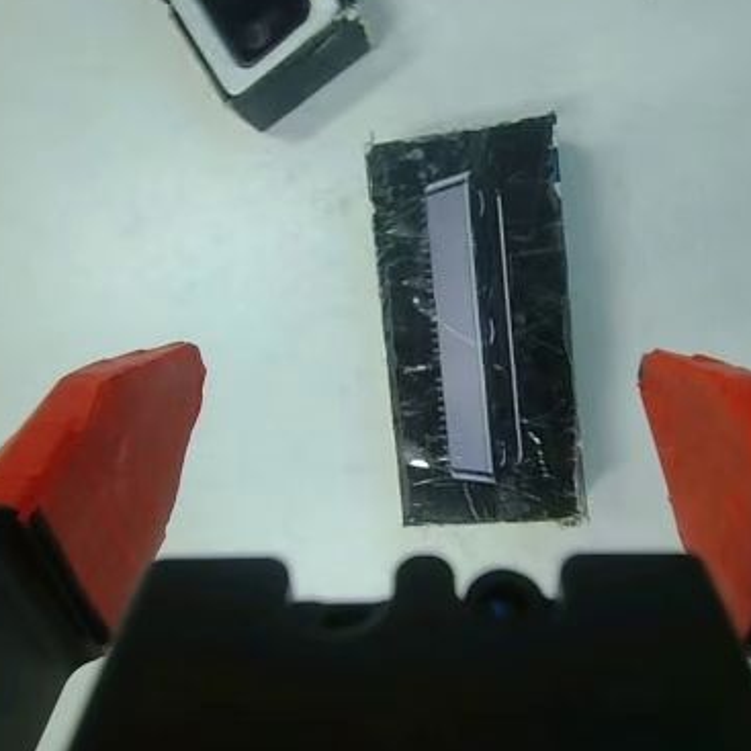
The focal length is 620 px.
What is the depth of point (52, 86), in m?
0.218
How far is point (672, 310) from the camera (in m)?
0.182
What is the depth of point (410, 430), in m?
0.180
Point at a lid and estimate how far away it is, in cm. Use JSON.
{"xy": [473, 344], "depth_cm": 17.2}
